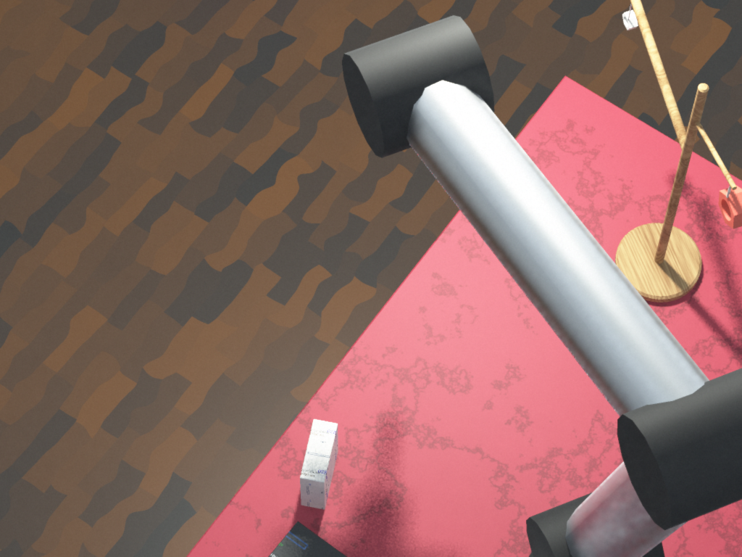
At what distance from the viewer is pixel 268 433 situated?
11.374ft

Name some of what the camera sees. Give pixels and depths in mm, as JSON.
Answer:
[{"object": "nut", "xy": [631, 20], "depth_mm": 2684}]

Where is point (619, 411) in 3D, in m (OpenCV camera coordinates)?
(0.217, 0.116, 2.052)

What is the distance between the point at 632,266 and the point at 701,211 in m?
0.124

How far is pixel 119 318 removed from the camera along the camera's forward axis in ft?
11.646

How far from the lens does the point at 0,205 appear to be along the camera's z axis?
363.5 cm

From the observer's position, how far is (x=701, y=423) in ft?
6.501

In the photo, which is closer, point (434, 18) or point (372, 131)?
point (372, 131)

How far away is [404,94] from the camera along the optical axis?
2209 mm

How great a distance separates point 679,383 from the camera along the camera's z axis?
2019 millimetres

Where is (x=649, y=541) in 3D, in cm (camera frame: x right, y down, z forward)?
(26.9, 25.3, 225.9)

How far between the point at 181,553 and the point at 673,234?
941 millimetres

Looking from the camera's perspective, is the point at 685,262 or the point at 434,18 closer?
the point at 685,262

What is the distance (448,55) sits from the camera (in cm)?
221.9

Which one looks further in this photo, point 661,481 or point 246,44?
point 246,44

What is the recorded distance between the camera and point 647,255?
2.848 m

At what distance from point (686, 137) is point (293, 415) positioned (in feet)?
3.526

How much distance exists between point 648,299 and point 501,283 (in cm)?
17.9
